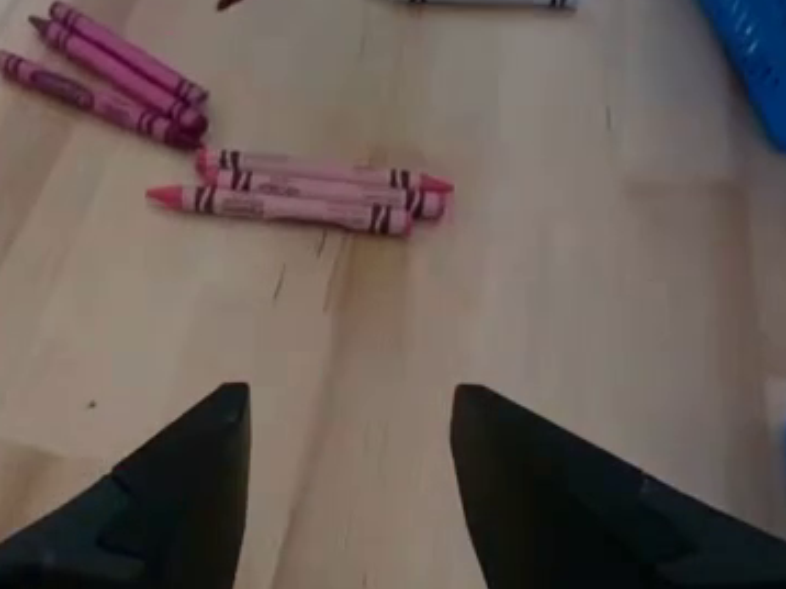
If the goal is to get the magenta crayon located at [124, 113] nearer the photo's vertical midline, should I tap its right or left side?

left

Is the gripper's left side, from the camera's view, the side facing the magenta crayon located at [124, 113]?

yes

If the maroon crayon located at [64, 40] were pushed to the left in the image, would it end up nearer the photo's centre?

no

